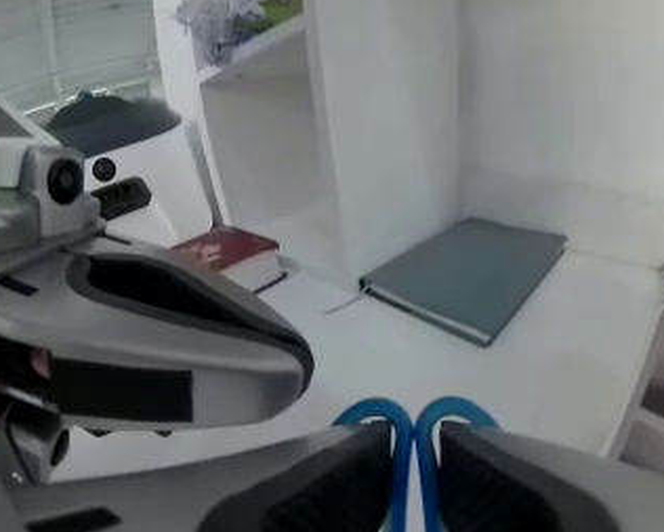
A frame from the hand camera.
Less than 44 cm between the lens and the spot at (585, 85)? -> Yep.
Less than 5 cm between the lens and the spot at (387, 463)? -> Nope.
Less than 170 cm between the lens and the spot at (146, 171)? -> Yep.
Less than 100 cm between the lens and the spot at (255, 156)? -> Yep.
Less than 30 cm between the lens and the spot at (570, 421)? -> Yep.
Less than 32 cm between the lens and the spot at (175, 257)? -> Yep.
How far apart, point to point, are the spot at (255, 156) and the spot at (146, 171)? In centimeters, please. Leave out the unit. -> 46
